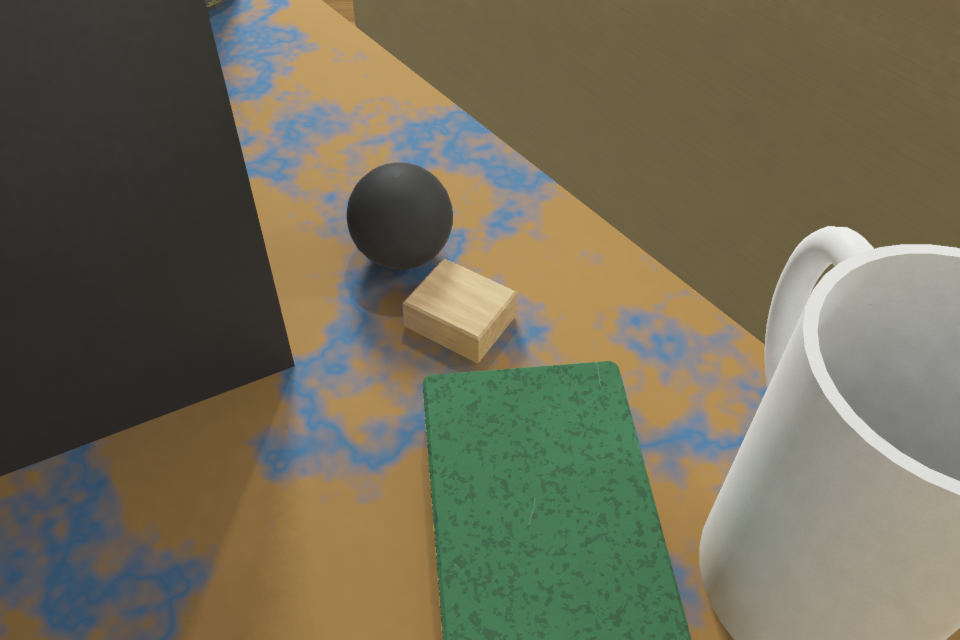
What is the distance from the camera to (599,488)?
24.2 centimetres

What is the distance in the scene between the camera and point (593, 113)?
2.362 feet

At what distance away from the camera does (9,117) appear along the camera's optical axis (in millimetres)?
193

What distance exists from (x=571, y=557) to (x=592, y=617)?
0.66 inches

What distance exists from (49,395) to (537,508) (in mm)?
149

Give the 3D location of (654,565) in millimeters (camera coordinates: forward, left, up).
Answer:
(228, -46, -65)

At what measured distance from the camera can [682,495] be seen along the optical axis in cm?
27.0

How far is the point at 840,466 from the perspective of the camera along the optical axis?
171mm

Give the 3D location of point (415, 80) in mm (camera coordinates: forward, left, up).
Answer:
(413, 31, 115)

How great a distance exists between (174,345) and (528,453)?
0.376 feet

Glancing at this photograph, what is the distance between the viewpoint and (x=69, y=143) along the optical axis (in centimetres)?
20.4

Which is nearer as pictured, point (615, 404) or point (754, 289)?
point (615, 404)

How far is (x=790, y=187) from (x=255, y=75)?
36.8 cm

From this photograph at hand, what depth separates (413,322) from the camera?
307 millimetres

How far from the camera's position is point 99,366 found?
10.15 inches

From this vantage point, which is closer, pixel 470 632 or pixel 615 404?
pixel 470 632

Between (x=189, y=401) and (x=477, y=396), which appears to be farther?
(x=189, y=401)
